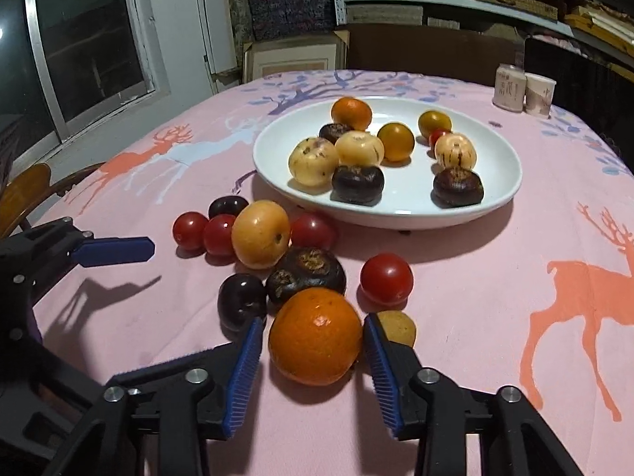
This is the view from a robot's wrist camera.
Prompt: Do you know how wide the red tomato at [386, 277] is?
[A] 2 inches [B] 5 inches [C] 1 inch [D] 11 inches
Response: [C]

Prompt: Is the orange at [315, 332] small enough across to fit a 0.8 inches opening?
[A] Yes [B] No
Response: [B]

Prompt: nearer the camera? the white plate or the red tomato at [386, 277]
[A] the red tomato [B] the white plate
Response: [A]

